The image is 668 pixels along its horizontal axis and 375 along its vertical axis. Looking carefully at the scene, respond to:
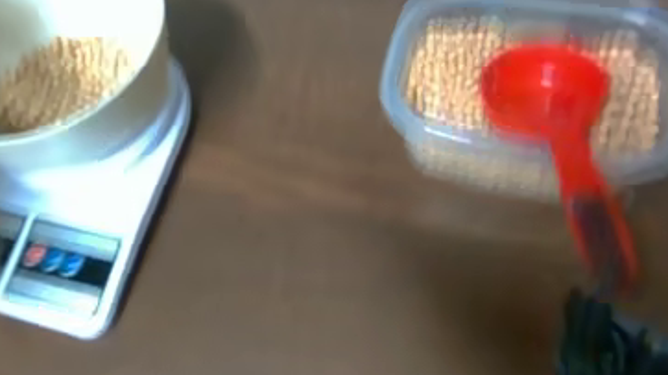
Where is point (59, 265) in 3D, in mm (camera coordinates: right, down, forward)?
(-171, 49, 356)

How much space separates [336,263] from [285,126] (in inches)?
4.34

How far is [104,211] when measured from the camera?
370mm

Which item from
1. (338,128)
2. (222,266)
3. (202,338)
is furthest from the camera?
(338,128)

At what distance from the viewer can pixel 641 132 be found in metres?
0.350

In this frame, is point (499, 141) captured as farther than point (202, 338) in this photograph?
No

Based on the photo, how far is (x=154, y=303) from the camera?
36.2cm

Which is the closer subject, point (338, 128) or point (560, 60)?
point (560, 60)

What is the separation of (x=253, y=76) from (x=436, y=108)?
0.154 m

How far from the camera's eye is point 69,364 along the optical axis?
0.344 metres

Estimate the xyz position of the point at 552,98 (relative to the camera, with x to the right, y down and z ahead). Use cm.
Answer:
(11.9, -5.0, 35.1)

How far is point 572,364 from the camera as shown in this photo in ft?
0.326

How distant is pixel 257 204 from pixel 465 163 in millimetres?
133

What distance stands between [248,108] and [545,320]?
0.236 metres

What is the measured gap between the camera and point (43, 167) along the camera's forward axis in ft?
1.134

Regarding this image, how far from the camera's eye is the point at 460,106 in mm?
364

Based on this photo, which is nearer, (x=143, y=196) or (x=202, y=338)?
(x=202, y=338)

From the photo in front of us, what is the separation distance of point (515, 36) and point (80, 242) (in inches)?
11.95

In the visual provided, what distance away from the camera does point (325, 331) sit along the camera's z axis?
353 millimetres

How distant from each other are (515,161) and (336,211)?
0.115m

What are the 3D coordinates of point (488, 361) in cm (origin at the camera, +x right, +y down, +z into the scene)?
(8.1, 9.3, 34.4)

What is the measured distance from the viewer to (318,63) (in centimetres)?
45.5

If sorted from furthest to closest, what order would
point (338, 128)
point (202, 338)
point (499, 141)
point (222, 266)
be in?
1. point (338, 128)
2. point (222, 266)
3. point (202, 338)
4. point (499, 141)
